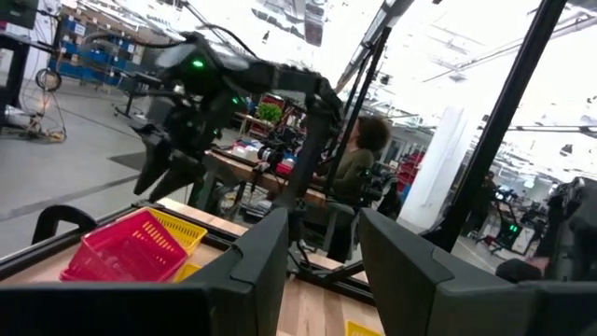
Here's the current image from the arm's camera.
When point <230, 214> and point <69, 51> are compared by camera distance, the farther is point <69, 51>.
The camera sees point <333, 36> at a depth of 4.81 meters.
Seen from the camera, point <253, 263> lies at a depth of 0.07 meters.
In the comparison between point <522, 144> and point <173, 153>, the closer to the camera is point <173, 153>.
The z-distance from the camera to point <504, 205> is 4.70 meters.
